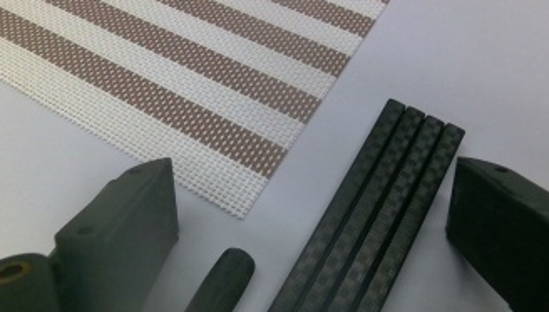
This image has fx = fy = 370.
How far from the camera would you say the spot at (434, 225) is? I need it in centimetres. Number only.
10.2
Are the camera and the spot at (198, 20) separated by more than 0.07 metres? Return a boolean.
True
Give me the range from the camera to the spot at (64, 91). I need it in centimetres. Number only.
12.6
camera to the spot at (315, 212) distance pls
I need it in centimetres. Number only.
10.4
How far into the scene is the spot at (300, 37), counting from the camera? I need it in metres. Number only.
0.137
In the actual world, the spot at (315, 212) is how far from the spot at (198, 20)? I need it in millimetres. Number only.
89
